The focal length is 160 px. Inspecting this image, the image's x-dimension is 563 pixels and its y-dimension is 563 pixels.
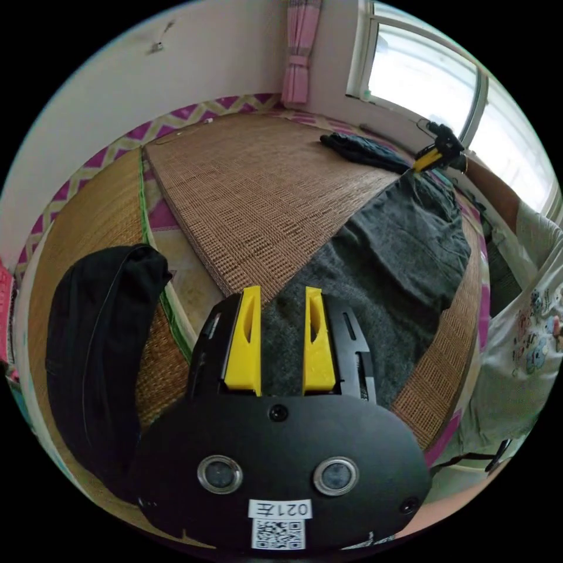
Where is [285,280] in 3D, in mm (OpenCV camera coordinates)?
(1, -9, 230)

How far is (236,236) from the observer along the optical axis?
0.849 feet

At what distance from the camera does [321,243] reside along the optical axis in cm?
26.6

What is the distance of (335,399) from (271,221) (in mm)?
281

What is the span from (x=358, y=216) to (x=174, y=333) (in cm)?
36.7

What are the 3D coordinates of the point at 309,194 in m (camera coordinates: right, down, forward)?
(0.055, -0.203, 0.330)

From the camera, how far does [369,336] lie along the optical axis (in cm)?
20.0

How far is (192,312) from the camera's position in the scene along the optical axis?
0.208 metres

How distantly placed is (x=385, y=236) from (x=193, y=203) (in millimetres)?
405

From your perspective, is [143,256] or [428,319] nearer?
[143,256]

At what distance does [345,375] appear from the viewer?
0.207 ft

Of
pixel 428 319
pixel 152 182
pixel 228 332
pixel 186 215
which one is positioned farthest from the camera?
pixel 152 182

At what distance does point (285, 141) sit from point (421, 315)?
28.97 inches

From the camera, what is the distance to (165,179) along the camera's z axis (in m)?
0.358

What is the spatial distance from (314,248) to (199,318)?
0.201 m

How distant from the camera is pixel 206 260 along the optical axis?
23.0 centimetres

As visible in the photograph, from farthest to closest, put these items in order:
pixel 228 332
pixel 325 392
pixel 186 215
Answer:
pixel 186 215, pixel 228 332, pixel 325 392

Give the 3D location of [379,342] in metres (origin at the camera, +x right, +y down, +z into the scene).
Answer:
(0.130, 0.077, 0.199)

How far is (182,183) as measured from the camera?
0.339m

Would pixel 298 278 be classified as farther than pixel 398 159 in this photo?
No

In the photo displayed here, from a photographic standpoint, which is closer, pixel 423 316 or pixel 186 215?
pixel 423 316

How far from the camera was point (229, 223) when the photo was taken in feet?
0.891

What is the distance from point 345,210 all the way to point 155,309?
0.377 meters
